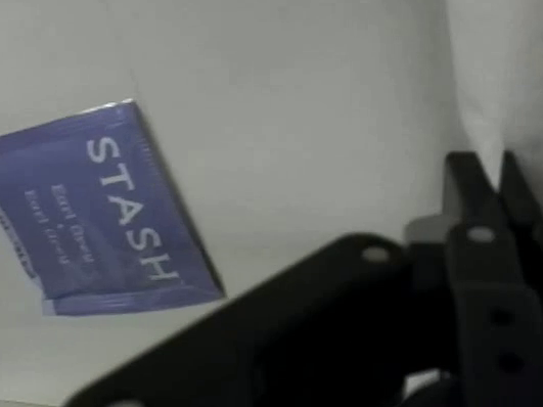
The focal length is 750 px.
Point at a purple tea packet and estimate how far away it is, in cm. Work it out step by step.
Location: (83, 200)
Endpoints: (48, 123), (135, 311)
Span in pixels = √((135 − 48)² + (311 − 123)²) = 207 px
Real span ≈ 6.8 cm
Depth = focal length × real span / span in pixels = 750 × 6.8 / 207 = 24.6 cm
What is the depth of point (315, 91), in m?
0.18
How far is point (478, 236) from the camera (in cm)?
12.6
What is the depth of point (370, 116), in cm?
18.1
